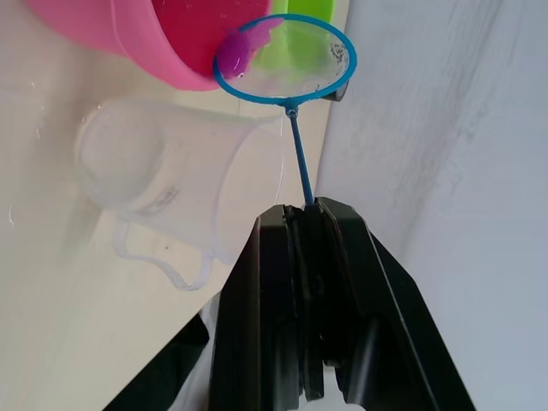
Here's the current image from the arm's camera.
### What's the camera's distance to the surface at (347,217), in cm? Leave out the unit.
7.4

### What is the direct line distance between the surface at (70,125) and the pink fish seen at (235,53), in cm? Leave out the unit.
12.2

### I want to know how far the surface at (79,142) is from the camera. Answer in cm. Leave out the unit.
21.6

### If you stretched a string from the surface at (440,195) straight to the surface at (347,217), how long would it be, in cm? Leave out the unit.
70.5

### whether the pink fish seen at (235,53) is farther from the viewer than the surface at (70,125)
no

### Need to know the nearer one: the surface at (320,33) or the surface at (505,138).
surface at (320,33)

